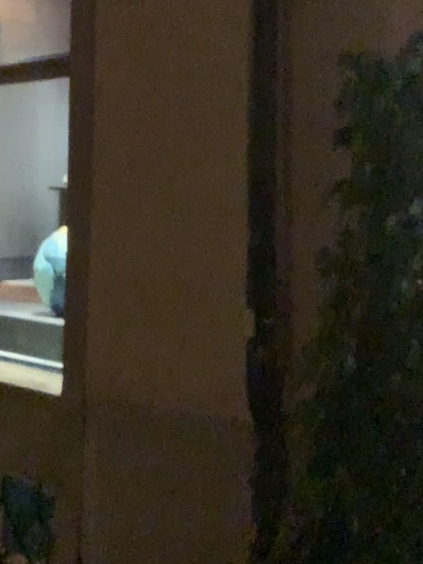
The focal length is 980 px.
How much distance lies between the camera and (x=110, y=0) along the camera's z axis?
3735 mm

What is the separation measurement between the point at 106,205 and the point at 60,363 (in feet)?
2.24

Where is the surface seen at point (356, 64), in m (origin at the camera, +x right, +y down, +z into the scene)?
(0.39, -0.59, 2.61)

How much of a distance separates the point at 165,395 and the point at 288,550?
42.7 inches

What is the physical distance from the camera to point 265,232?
338cm

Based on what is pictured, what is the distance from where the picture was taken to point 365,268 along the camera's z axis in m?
2.59

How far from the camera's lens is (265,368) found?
10.8 ft

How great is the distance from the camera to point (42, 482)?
4.09 meters

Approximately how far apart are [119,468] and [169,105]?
1.40 meters

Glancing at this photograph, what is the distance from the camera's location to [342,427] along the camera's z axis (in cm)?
262

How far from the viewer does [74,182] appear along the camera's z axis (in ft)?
12.7

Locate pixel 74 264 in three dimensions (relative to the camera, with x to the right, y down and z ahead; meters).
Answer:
(-0.54, -0.07, 3.86)

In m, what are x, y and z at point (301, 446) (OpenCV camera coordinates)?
(0.24, 0.44, 2.66)

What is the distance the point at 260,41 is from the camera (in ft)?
10.9

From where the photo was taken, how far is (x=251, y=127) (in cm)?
338
